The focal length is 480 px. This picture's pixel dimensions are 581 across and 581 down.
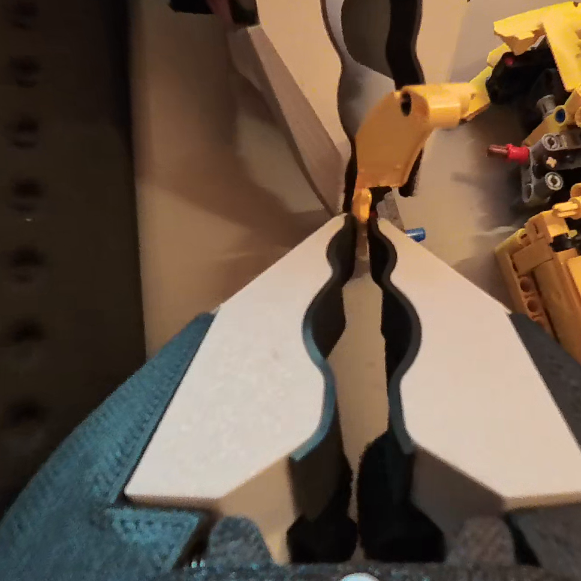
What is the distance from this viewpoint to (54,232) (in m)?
0.16

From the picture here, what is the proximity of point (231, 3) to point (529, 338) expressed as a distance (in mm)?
111

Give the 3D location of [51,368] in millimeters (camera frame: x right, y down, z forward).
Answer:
(-63, 21, 146)

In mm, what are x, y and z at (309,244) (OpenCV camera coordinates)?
(6, -12, 118)

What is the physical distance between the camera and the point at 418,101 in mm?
100

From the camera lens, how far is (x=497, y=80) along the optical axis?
185mm

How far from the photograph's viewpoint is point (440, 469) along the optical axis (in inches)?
2.58

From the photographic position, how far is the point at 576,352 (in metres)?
0.15

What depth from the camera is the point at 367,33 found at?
0.17m

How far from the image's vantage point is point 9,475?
0.453 feet

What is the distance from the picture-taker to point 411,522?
0.512 ft

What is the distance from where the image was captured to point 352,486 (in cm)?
16.1

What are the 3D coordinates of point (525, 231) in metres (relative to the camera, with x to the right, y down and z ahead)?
(0.085, -0.022, 0.161)
